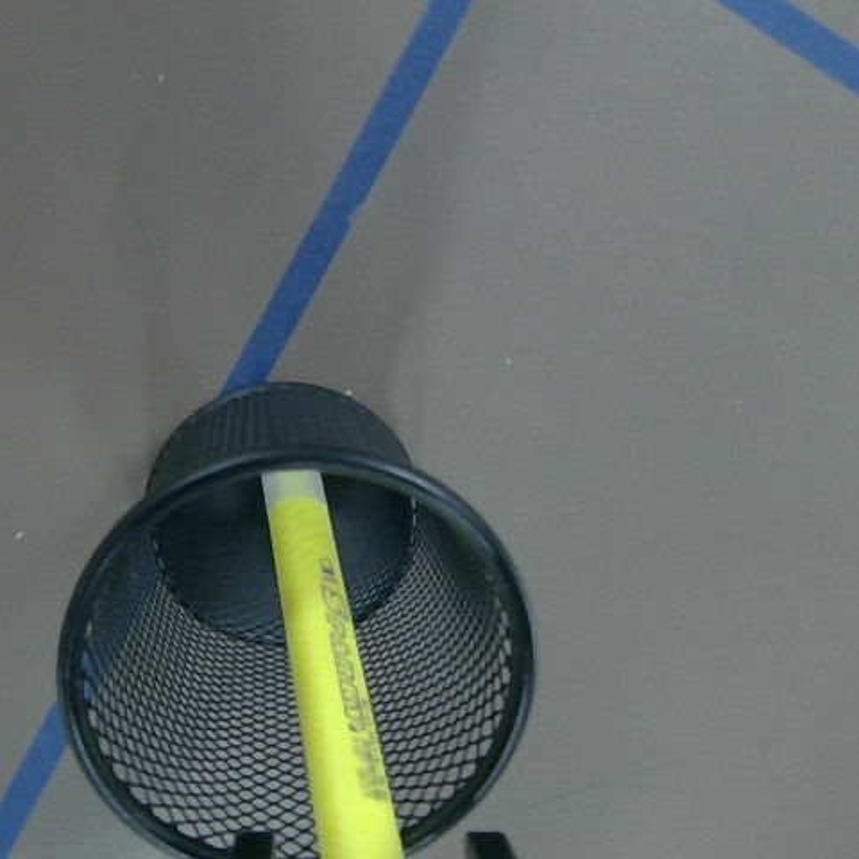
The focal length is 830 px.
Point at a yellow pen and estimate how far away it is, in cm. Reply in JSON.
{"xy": [331, 700], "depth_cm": 16.2}
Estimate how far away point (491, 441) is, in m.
0.249
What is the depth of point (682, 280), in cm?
24.2
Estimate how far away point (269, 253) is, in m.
0.233
